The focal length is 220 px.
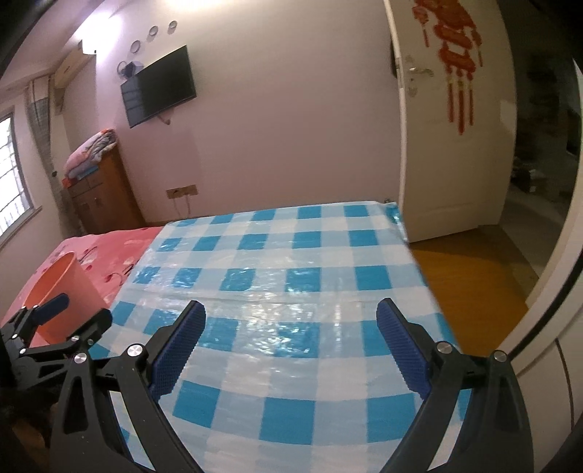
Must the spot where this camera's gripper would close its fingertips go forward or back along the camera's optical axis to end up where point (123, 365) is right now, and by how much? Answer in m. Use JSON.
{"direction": "back", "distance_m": 0.075}

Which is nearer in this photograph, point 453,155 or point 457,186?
point 453,155

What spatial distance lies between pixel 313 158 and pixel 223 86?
2.637ft

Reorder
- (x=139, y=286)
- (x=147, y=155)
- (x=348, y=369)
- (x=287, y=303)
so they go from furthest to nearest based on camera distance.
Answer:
(x=147, y=155) → (x=139, y=286) → (x=287, y=303) → (x=348, y=369)

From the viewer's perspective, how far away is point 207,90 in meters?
1.202

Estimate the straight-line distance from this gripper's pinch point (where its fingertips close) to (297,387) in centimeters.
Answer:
15.9

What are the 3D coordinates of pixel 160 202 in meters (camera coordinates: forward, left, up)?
(1.835, 1.258, 0.366)

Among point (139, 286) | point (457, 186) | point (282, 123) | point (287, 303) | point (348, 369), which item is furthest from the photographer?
point (282, 123)

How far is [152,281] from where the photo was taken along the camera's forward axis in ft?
1.290

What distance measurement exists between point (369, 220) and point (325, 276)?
0.200 metres

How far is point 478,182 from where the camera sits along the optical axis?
104.5 centimetres

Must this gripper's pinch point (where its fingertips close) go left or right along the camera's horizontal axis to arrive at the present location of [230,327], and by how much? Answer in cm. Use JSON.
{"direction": "left", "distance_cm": 9.1}

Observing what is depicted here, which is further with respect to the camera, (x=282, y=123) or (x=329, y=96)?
(x=282, y=123)

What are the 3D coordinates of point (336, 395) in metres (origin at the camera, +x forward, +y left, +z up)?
(0.204, -0.048, -0.173)

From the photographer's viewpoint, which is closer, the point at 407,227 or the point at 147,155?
the point at 407,227

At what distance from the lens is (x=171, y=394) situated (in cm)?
20.7

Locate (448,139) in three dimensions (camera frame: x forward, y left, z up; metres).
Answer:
(0.899, -0.834, 0.546)

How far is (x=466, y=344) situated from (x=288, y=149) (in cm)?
152.9

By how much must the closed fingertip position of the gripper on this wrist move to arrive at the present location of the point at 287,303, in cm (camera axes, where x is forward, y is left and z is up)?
(19.6, 0.9, -5.6)

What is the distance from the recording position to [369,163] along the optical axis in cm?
138.1

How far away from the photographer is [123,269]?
0.640 meters

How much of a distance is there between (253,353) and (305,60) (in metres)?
1.458

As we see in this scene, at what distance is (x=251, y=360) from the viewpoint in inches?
9.96

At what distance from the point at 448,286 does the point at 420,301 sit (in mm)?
951

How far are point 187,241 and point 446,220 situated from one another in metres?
1.428

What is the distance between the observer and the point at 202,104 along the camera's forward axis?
1.271 m

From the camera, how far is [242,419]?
18.7cm
